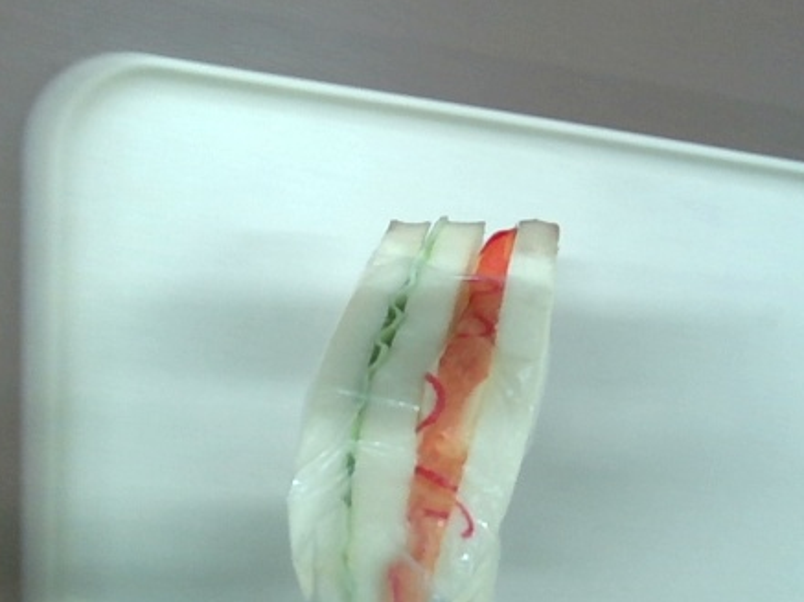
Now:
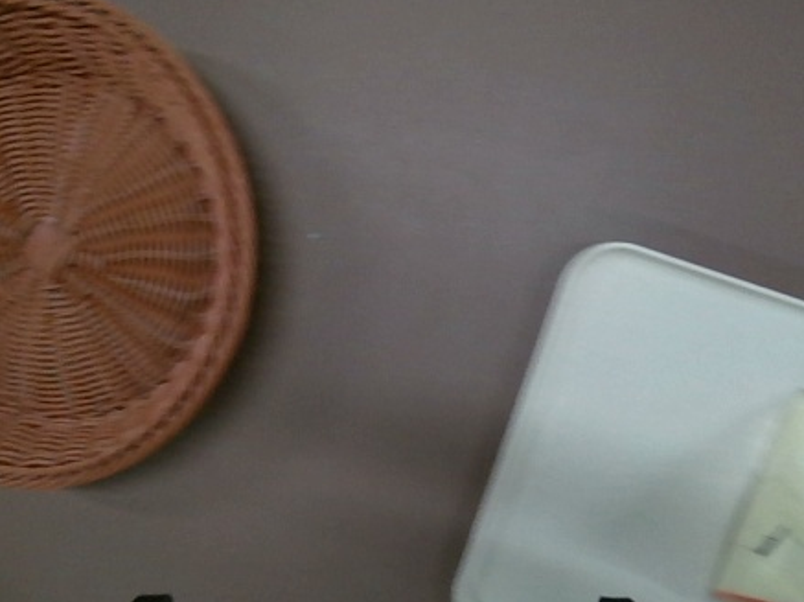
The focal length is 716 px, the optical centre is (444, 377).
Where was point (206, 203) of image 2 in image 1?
out of view
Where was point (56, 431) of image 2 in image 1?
out of view
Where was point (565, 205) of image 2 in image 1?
[14, 0]
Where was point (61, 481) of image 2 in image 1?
out of view
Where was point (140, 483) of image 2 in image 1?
out of view
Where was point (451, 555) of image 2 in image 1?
out of view
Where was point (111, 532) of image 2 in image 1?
out of view
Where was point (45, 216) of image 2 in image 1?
out of view
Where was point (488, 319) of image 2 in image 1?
out of view
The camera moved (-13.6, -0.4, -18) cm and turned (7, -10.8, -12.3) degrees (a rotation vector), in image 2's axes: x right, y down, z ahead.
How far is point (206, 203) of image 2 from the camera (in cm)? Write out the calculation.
Match in image 1: out of view, so can't triangulate
Depth ~ 43.8 cm
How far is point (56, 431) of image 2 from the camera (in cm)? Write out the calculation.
Match in image 1: out of view, so can't triangulate
Depth ~ 45.7 cm
